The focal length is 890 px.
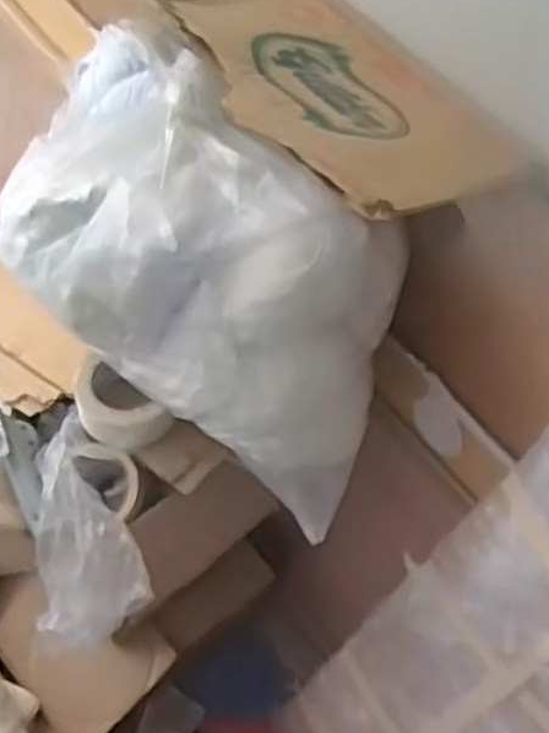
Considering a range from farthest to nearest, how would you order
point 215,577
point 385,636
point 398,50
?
point 215,577
point 385,636
point 398,50

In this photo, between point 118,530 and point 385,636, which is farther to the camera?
point 385,636

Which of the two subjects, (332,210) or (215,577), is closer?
(332,210)

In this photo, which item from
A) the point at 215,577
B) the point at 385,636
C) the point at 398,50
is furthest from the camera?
the point at 215,577

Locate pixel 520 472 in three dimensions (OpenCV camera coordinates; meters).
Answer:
(0.239, 0.103, 0.872)

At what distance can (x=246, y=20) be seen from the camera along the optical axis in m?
0.853

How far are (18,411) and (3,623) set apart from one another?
1.146 ft

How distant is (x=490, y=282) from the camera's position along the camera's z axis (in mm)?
974

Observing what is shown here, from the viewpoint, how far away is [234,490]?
102.3 centimetres

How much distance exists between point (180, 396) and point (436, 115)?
36.2cm

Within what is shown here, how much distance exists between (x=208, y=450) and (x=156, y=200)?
0.282m

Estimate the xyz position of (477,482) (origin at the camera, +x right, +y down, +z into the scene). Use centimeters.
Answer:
(23.2, 13.2, 102.4)

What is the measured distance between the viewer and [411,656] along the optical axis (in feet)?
3.485

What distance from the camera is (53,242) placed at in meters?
0.821

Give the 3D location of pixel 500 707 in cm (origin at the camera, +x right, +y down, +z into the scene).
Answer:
(24.1, 36.4, 96.4)

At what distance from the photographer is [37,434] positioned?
3.285ft

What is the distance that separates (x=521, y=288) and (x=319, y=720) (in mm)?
665

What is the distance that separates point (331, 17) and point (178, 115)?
0.199 meters

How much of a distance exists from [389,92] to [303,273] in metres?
0.201

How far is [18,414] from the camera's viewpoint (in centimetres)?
98.8

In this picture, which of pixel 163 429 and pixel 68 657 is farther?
pixel 68 657

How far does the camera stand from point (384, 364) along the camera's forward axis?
1013mm

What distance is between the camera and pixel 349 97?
2.691ft
